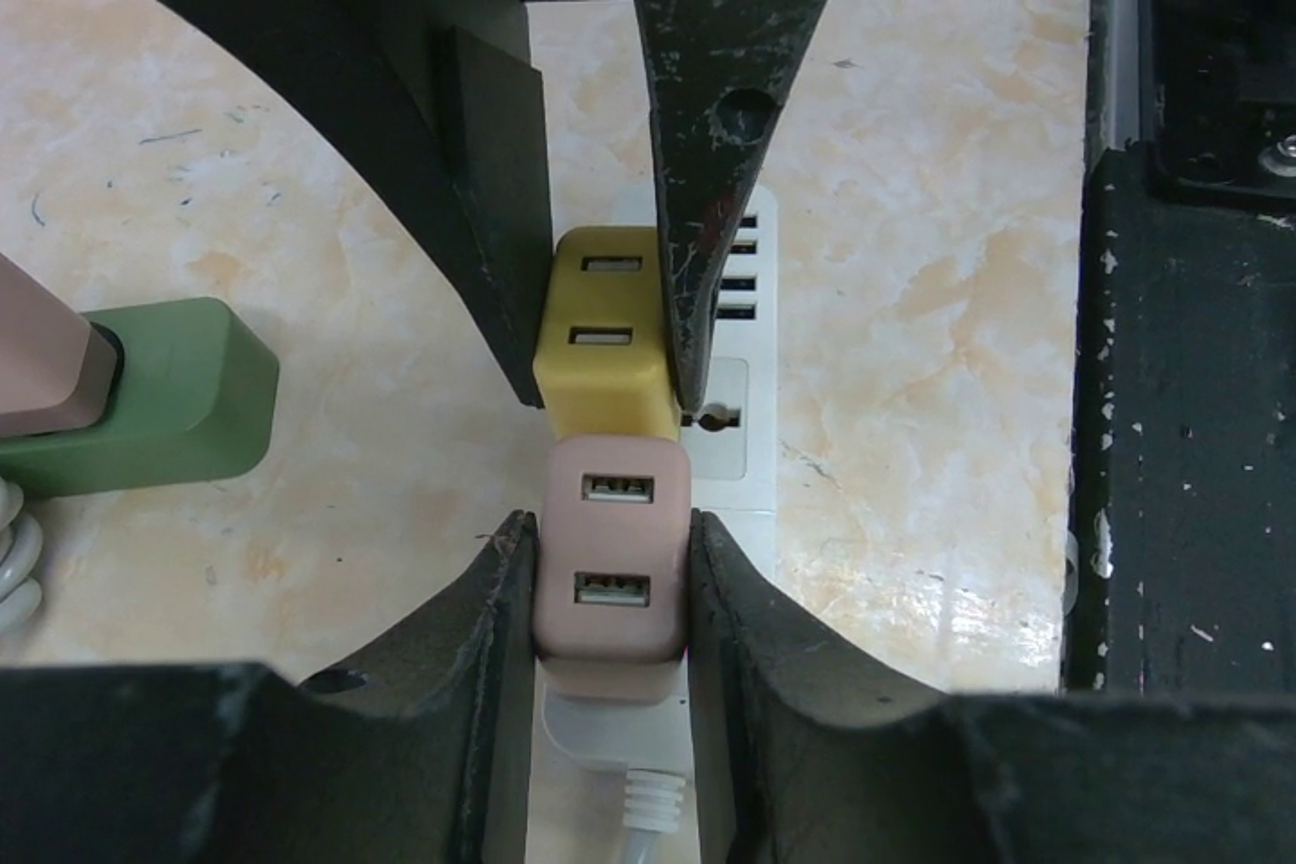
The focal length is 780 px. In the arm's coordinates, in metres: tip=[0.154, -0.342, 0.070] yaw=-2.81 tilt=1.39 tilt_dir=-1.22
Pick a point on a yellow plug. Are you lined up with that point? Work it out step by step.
Yellow plug: at (598, 364)
Where the gripper would land if lowered straight down: (613, 532)
Offset right in the image ≈ -0.001 m
Offset up in the image ≈ 0.026 m
Image right, in the arm's axes = (cos(yaw), sin(yaw)) = (cos(-2.81), sin(-2.81)) = (-0.946, -0.326)
Image up, in the arm's axes = (-sin(yaw), cos(yaw)) = (0.326, -0.946)
Move = offset right × image right + offset up × image up = -0.001 × (-0.946, -0.326) + 0.026 × (0.326, -0.946) = (0.009, -0.024) m
Target = tip + move = (0.154, -0.342) + (0.009, -0.024) = (0.163, -0.366) m
Distance to move = √(0.009² + (-0.024)²) = 0.026 m
Lined up (within 0.02 m)? 0.026 ≥ 0.02, so no
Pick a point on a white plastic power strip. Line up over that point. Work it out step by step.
White plastic power strip: at (609, 737)
Where the gripper would land if lowered straight down: (613, 532)
Offset right in the image ≈ -0.005 m
Offset up in the image ≈ -0.032 m
Image right, in the arm's axes = (cos(yaw), sin(yaw)) = (cos(-2.81), sin(-2.81)) = (-0.946, -0.326)
Image up, in the arm's axes = (-sin(yaw), cos(yaw)) = (0.326, -0.946)
Move = offset right × image right + offset up × image up = -0.005 × (-0.946, -0.326) + (-0.032) × (0.326, -0.946) = (-0.006, 0.032) m
Target = tip + move = (0.154, -0.342) + (-0.006, 0.032) = (0.148, -0.310) m
Distance to move = √((-0.006)² + 0.032²) = 0.033 m
Lined up before moving (within 0.02 m)? 0.033 ≥ 0.02, so no
